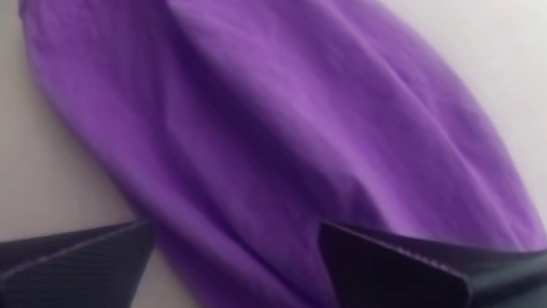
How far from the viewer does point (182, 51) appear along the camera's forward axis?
0.17 meters

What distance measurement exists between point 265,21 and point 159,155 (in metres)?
0.09

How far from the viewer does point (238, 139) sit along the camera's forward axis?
0.16 metres

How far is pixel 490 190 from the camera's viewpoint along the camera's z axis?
0.14 metres

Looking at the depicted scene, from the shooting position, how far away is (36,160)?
0.20 m

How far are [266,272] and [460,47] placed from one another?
7.07 inches

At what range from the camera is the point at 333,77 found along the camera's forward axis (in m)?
0.16

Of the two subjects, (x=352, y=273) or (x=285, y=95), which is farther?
(x=285, y=95)

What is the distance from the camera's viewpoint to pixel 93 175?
0.643ft

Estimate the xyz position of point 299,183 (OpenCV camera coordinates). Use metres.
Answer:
(0.013, 0.014, 0.154)

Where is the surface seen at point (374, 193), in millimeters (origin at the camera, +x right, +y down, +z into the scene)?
(47, 18, 144)

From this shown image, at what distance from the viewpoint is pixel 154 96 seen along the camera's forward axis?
0.558 ft

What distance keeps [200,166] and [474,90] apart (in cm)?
17.1

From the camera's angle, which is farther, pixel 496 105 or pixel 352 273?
pixel 496 105

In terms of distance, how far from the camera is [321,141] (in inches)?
5.80

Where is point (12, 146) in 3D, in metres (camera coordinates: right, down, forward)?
(-0.226, -0.005, 0.212)

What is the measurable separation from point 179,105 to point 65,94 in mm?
89

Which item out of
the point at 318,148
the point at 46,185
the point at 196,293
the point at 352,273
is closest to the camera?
the point at 352,273

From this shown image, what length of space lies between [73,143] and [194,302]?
14.1 cm

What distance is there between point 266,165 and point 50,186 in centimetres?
17.1

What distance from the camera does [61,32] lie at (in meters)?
0.18

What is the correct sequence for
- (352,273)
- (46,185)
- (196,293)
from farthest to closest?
(46,185)
(196,293)
(352,273)

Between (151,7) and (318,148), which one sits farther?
(151,7)
